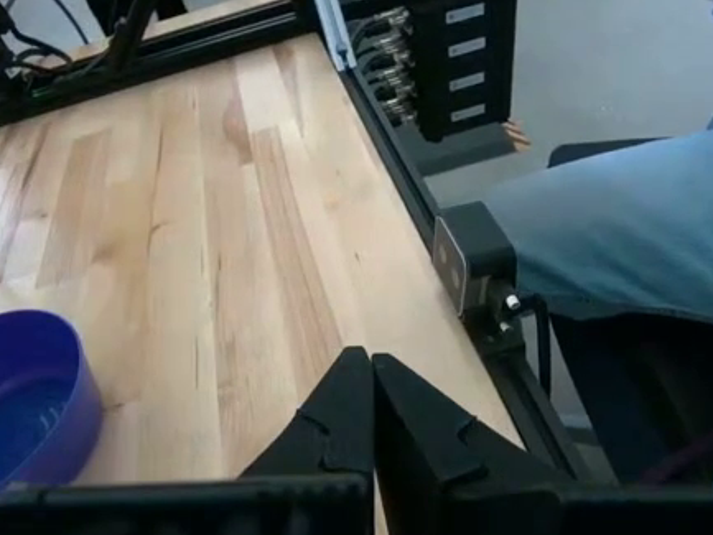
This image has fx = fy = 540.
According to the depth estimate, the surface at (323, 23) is 533 millimetres from the camera.
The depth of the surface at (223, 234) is 382 millimetres.
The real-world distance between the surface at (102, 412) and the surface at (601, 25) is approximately 2314 millimetres.
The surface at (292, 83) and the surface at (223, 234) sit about 212 millimetres from each other.
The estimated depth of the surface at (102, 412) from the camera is 292 millimetres.
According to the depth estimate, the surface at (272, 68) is 551 millimetres from the camera.
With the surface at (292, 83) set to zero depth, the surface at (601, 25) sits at 1563 millimetres.
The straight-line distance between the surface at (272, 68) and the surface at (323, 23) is 67 millimetres.
